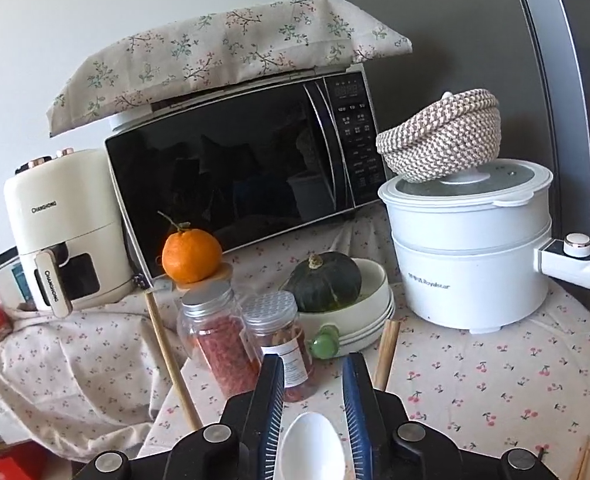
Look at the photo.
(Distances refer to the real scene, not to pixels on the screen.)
The distance of the spot at [132, 171] from the spot at [219, 286] is about 26.3 cm.
In the real scene, the spot at [249, 174] and the spot at [377, 67] are separated by 50.2 cm, point to point.
Measured from the camera, the spot at [563, 84] is 37.8 cm away.
The camera sees the spot at [95, 433] at a depth of 54.2 cm.
Between the spot at [377, 67] and the spot at [249, 174], the one lying at greater depth is the spot at [377, 67].
The distance from the camera to the spot at [425, 393] is 33.6 cm.
